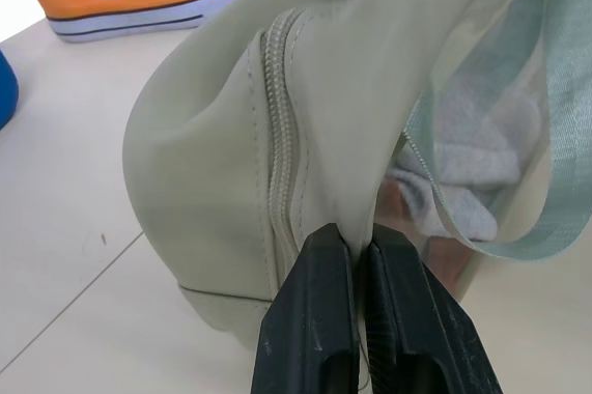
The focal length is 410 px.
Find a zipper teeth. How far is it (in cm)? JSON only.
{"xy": [280, 112], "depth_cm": 9.8}
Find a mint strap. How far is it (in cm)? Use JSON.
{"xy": [580, 155], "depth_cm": 18.8}
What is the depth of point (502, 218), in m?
0.22
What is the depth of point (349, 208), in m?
0.09
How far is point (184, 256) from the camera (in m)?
0.13
